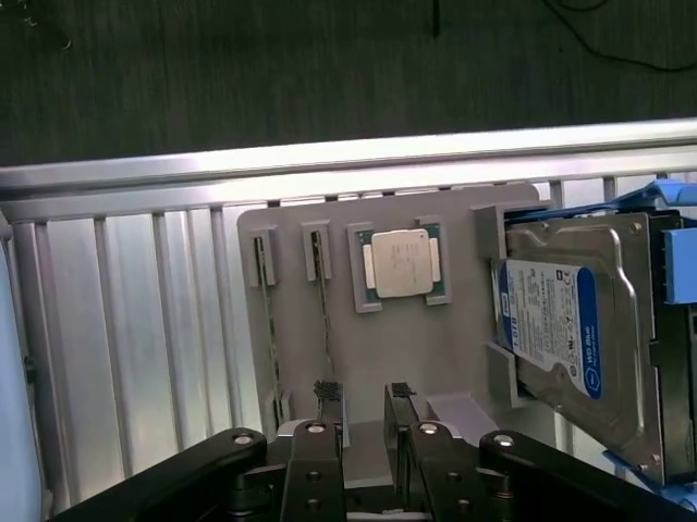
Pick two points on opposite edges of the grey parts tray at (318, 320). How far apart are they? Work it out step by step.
True span ≈ 16.6 cm
Edge pixels: (250, 324), (491, 299)
Span in pixels = sqrt((491 - 250)^2 + (324 - 299)^2) = 242 px
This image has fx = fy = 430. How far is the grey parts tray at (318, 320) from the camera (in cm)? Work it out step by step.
Depth = focal length * true span / span in pixels = 430 * 16.6 / 242 = 29.5 cm
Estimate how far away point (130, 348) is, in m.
0.298
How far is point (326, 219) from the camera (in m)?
0.290
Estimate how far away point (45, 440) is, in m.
0.298
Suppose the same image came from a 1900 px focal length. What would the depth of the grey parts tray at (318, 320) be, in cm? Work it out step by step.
Depth = focal length * true span / span in pixels = 1900 * 16.6 / 242 = 130.3 cm
